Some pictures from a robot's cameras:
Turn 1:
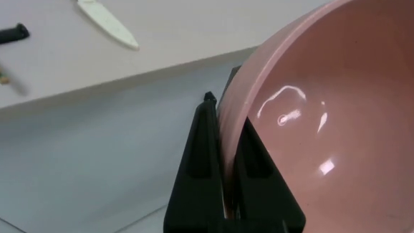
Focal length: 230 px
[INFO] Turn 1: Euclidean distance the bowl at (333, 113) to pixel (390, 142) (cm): 4
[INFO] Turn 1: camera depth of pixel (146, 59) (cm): 31
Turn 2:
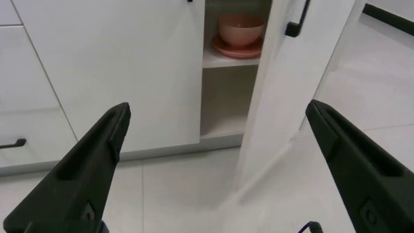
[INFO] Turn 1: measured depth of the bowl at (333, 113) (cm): 16
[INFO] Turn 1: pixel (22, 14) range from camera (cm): 31
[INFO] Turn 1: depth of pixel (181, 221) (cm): 6
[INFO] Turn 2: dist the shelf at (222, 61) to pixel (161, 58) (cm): 18
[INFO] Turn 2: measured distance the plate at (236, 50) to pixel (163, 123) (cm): 32
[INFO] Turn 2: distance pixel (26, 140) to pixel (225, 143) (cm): 67
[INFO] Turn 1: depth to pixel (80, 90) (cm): 26
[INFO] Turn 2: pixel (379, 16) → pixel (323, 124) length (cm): 280
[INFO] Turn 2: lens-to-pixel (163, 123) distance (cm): 75
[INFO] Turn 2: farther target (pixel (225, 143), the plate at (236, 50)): pixel (225, 143)
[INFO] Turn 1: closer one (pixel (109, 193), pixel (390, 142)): pixel (390, 142)
